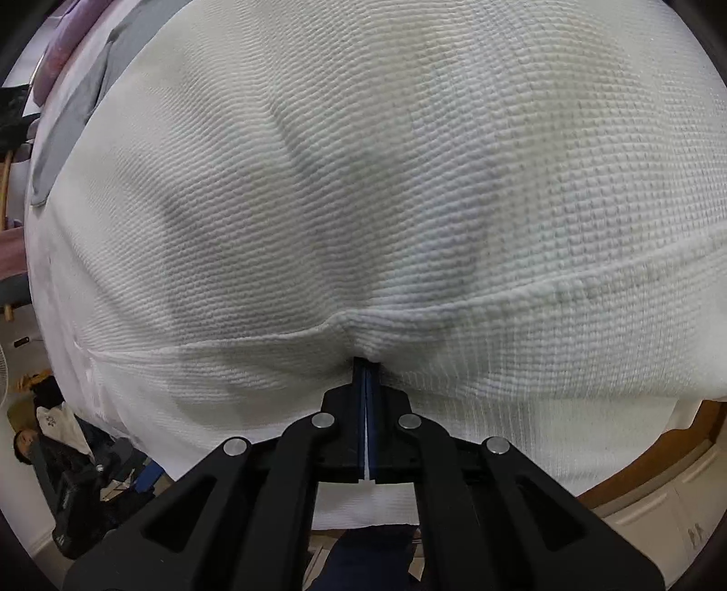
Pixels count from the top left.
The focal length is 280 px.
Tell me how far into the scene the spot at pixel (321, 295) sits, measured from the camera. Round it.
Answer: Looks like 4 in.
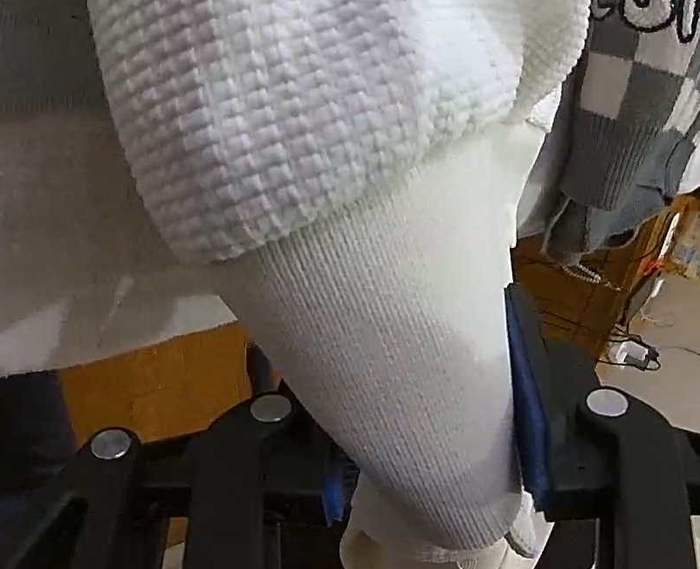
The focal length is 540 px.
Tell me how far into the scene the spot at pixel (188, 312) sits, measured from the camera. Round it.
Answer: Looks like 9 in.
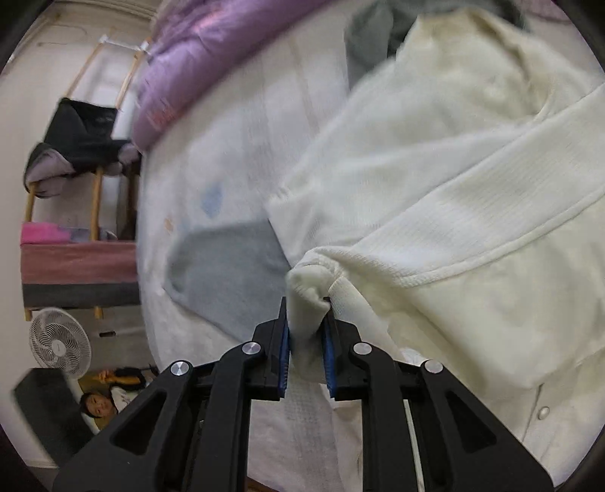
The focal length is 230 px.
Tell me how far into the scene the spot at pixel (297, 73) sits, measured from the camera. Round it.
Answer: Looks like 10 in.
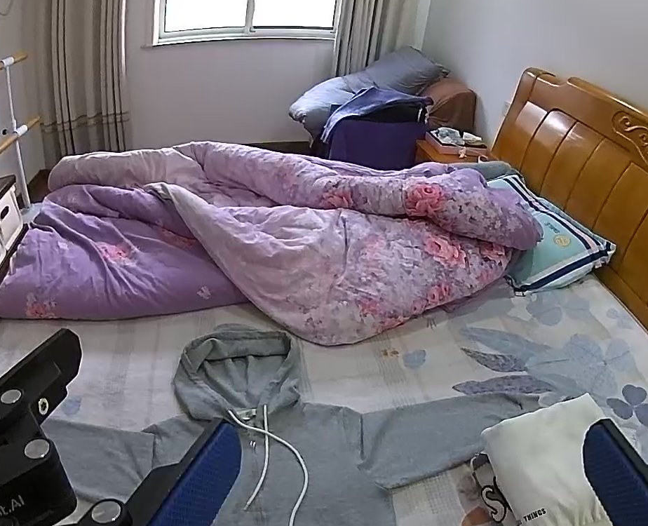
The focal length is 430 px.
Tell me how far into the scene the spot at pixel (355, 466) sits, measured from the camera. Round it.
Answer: Looks like 30 in.
